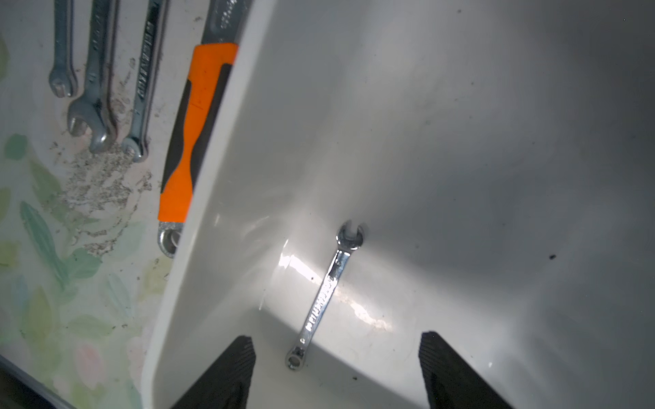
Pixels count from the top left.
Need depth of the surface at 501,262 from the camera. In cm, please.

11.8 cm

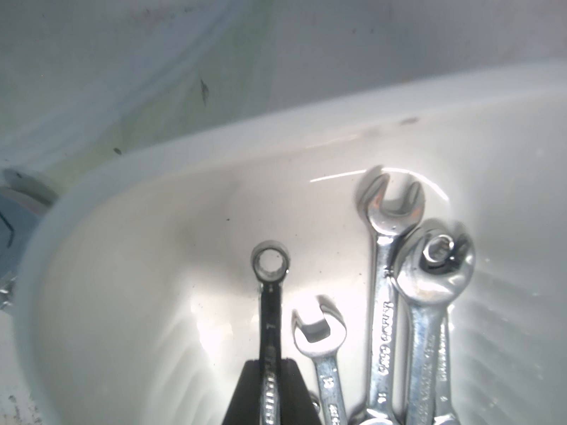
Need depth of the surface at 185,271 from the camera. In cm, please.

11.6 cm

